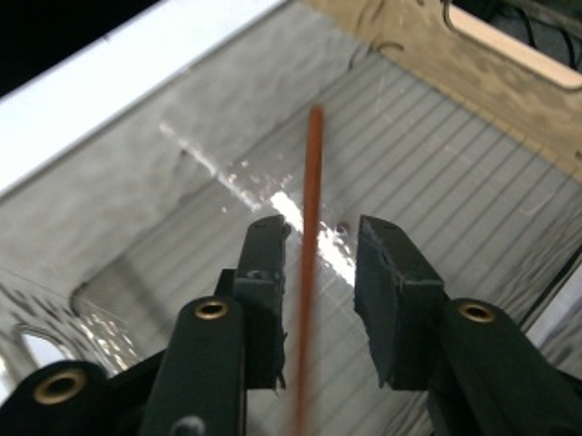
### Roughly how far is the spot at pixel (184, 31) from the spot at pixel (19, 282) in the actual scene? Report lengths in cm.
~20.8 cm.

### Distance of the spot at pixel (537, 335) from camera < 11 cm? Reply YES or NO.
NO.

### Find the distance between the spot at pixel (184, 31) and the camera. Report lengths in cm.
~28.4 cm.

### whats closer to the camera the spot at pixel (26, 151) or the spot at pixel (481, 197)
The spot at pixel (481, 197).

